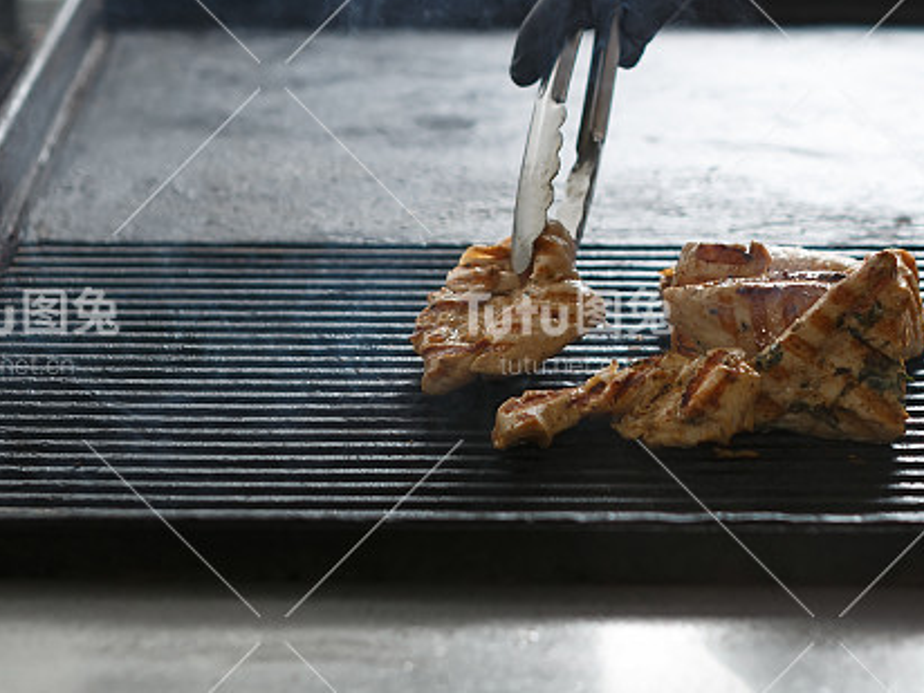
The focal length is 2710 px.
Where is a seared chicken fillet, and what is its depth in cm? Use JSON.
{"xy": [770, 384], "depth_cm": 110.8}
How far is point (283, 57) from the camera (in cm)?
145.6
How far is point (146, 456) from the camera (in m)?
1.088
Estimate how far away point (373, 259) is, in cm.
124.1
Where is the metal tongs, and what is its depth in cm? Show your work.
Location: (552, 142)
Edges: (523, 272), (611, 16)
Span in pixels = √((611 - 523)² + (272 - 16)²) = 271 px
Real span ≈ 11.8 cm
Depth = focal length × real span / span in pixels = 2710 × 11.8 / 271 = 118.0 cm
